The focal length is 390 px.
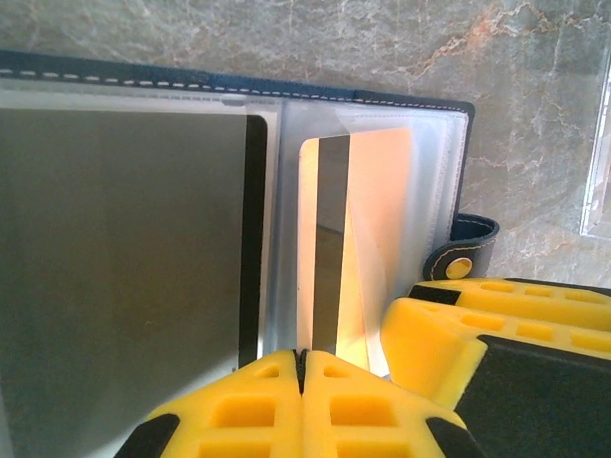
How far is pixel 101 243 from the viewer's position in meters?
0.076

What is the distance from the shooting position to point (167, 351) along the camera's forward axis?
0.302 ft

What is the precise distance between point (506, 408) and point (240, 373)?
2.34 inches

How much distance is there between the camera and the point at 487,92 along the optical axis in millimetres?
149

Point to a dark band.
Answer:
(330, 227)

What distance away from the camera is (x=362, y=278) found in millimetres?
122

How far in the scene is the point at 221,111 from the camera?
0.281ft

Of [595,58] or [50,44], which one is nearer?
[50,44]

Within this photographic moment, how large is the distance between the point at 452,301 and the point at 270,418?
8.5cm

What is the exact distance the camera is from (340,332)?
11.9cm

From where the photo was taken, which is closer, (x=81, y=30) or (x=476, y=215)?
(x=81, y=30)

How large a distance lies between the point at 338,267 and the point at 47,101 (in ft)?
0.259

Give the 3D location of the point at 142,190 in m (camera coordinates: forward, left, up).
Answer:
(0.078, 0.033, 0.008)

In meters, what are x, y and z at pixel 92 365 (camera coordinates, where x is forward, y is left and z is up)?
(0.082, 0.045, -0.029)

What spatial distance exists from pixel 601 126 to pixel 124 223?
0.257 metres

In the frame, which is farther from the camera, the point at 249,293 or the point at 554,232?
the point at 554,232

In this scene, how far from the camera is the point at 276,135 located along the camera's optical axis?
96mm

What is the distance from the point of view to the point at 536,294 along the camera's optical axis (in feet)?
0.434
